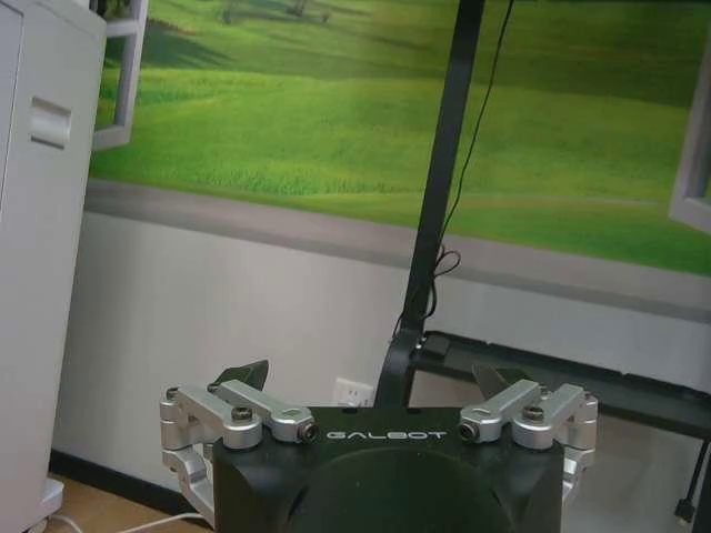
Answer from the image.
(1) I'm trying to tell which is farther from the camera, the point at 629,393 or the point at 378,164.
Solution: the point at 378,164
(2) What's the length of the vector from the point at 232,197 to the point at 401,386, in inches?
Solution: 22.9 inches
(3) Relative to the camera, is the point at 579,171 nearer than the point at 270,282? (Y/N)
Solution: Y
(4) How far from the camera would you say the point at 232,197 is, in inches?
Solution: 38.6 inches
